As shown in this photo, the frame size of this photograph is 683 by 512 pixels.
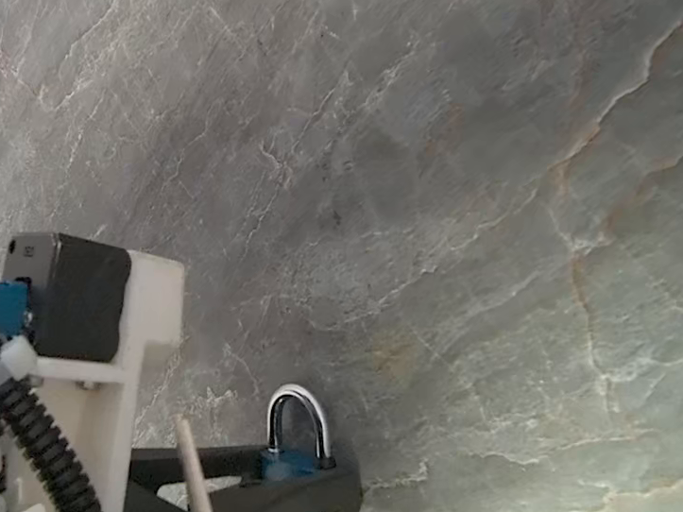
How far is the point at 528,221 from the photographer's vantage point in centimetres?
20.4

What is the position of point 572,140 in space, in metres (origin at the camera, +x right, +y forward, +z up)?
(0.064, 0.195, 0.032)

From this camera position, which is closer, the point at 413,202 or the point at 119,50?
the point at 413,202

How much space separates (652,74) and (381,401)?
129 millimetres

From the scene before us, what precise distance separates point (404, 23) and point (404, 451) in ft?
0.460

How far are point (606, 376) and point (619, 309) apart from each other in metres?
0.018

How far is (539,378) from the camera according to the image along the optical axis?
20.6 cm

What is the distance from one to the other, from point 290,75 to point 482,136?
0.275 ft

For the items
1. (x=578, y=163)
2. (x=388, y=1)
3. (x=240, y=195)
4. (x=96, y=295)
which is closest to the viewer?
(x=96, y=295)

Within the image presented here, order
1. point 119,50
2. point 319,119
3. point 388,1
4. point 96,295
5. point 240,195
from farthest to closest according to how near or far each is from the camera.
point 119,50 > point 240,195 > point 319,119 > point 388,1 > point 96,295

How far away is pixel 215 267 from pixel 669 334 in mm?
176

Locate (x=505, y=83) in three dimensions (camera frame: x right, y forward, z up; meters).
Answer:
(0.048, 0.205, 0.050)

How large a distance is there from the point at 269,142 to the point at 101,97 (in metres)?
0.131

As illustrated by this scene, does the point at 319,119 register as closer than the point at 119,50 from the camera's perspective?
Yes

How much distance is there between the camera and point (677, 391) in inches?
7.31

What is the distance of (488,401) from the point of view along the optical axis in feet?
0.710

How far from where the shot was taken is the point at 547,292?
7.98 inches

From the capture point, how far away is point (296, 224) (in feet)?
0.846

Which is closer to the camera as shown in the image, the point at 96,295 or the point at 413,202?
the point at 96,295

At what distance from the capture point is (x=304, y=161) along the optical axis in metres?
0.253

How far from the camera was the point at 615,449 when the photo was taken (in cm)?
19.6

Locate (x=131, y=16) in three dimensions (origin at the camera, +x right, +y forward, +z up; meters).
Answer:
(-0.109, 0.313, 0.117)

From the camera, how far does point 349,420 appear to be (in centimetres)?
24.9
